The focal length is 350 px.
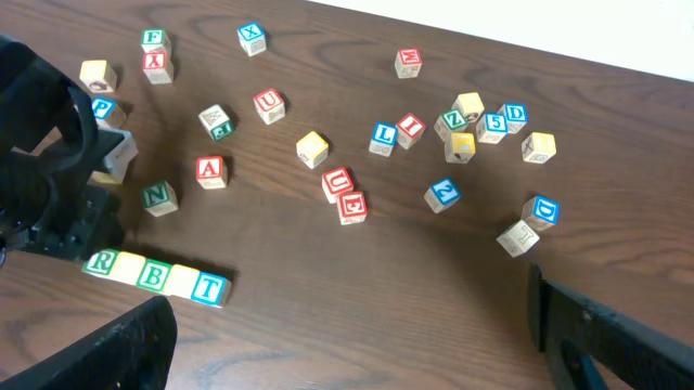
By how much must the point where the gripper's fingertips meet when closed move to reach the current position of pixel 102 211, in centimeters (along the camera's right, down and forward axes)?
(-21.0, -1.8, 21.0)

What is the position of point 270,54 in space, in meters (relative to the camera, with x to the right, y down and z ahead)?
(-0.112, -0.213, 0.539)

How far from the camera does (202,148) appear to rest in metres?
0.469

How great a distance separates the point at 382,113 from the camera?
1.682ft

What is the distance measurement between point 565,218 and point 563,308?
463 millimetres

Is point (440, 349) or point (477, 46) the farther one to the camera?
point (477, 46)

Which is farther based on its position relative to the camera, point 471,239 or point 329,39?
point 329,39

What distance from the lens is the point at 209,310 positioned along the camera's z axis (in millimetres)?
393

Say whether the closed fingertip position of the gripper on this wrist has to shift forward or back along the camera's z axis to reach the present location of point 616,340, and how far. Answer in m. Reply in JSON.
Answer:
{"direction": "back", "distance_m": 0.030}

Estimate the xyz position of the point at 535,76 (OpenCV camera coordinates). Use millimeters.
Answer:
(309, -188, 564)

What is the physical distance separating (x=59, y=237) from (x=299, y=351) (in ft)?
0.824

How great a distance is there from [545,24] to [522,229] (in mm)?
347

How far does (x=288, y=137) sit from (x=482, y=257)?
298 millimetres

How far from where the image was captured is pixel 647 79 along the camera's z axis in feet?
1.905

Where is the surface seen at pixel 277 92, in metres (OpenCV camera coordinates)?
(-0.090, -0.136, 0.475)

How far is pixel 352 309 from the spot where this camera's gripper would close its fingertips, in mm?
325

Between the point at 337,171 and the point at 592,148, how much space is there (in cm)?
38.7

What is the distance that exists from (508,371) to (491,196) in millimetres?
212

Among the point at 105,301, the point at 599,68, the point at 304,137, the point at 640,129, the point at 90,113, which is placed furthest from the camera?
the point at 599,68

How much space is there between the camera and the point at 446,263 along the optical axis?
0.433 meters

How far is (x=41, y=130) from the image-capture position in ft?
0.849

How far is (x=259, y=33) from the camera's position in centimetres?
51.4

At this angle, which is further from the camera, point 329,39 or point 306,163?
point 329,39

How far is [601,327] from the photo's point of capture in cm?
6.9

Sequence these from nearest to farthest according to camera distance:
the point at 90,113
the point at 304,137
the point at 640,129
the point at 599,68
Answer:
the point at 90,113 < the point at 304,137 < the point at 640,129 < the point at 599,68

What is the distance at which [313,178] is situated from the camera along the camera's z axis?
18.28 inches

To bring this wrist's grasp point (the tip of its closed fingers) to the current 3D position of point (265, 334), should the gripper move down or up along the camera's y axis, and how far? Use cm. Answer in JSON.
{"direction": "down", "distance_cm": 12.1}
